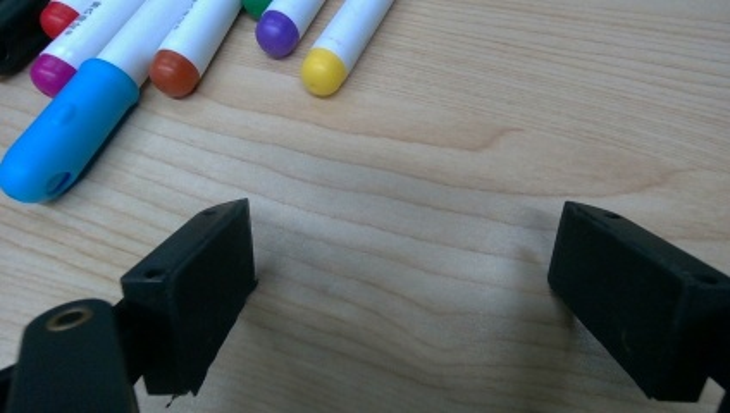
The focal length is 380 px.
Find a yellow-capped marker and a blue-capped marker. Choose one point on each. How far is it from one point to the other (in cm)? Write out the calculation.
Yellow-capped marker: pixel (324, 69), depth ≈ 12.3 cm
Blue-capped marker: pixel (66, 136), depth ≈ 10.8 cm
Gap across the image ≈ 7.8 cm
Depth gap = 12.3 - 10.8 = 1.5 cm
Straight-line distance = √(gap across the image² + depth gap²) = √(7.8² + 1.5²) = 7.9 cm
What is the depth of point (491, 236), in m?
0.108
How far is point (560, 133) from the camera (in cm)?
12.5
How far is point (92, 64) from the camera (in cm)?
11.8
